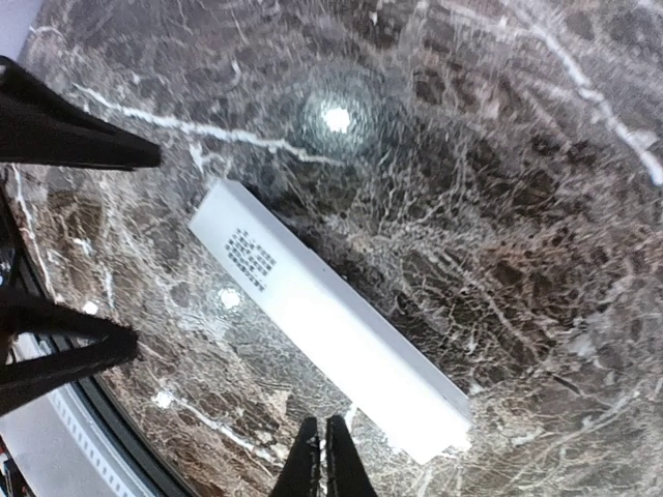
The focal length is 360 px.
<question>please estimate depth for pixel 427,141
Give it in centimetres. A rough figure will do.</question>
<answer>14 centimetres</answer>
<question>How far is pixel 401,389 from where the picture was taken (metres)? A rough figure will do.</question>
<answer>0.13 metres</answer>
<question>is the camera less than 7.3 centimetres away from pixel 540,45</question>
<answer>No</answer>
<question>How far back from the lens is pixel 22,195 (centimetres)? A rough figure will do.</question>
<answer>30 centimetres</answer>
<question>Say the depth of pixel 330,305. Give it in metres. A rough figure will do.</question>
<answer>0.14 metres</answer>
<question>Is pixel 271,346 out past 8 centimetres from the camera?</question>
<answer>Yes</answer>
